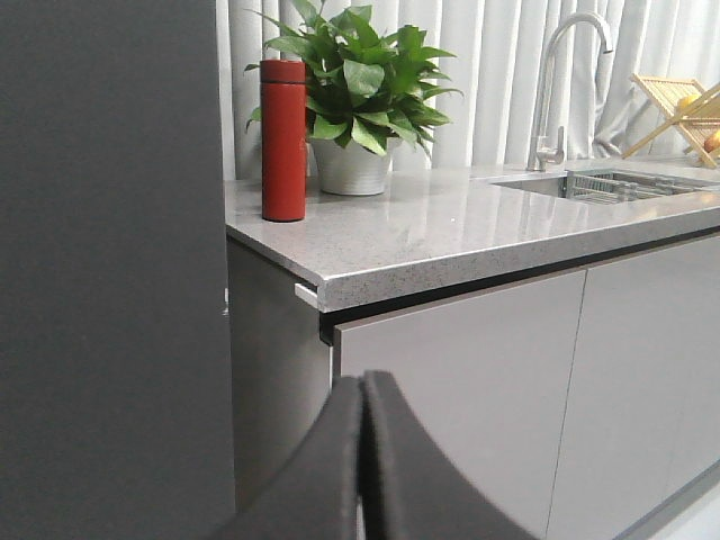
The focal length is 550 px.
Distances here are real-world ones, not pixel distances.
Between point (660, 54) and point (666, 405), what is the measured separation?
1.355 m

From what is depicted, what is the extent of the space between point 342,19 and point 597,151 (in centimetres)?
130.8

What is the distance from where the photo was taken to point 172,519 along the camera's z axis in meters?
0.544

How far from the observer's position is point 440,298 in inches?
28.93

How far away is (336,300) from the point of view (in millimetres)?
614

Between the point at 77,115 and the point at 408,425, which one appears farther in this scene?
the point at 77,115

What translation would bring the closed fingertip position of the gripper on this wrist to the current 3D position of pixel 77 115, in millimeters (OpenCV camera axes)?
(-216, -139, 299)

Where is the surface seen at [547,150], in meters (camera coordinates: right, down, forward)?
(0.507, -0.300, 1.534)

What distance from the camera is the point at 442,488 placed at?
0.073 metres

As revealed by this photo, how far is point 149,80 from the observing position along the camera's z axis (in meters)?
0.445

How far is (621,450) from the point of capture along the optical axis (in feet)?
3.703

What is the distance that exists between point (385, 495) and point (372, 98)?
953mm

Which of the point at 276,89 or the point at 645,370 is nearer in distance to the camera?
the point at 276,89

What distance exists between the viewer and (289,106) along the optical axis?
0.786 metres

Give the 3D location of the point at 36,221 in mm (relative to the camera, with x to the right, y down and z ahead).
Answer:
(-242, -27, 411)

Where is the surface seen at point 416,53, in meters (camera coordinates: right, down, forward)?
(0.096, -0.374, 1.011)

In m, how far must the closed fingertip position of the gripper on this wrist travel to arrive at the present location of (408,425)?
0.028

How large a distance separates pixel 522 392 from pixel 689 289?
49.9 cm

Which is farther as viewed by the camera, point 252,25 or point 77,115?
point 252,25

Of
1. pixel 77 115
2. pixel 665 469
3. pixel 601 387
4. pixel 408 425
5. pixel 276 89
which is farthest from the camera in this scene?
pixel 665 469

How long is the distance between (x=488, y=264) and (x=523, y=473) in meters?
0.415

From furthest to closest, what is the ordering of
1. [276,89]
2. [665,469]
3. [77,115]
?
1. [665,469]
2. [276,89]
3. [77,115]

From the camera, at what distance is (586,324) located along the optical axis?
0.938m

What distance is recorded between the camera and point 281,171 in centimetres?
81.5

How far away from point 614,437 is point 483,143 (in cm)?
86.4

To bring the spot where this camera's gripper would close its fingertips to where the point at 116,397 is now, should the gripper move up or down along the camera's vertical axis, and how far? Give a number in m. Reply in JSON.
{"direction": "down", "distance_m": 0.089}

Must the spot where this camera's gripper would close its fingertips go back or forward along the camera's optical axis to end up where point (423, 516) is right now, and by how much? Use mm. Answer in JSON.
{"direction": "back", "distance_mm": 51}
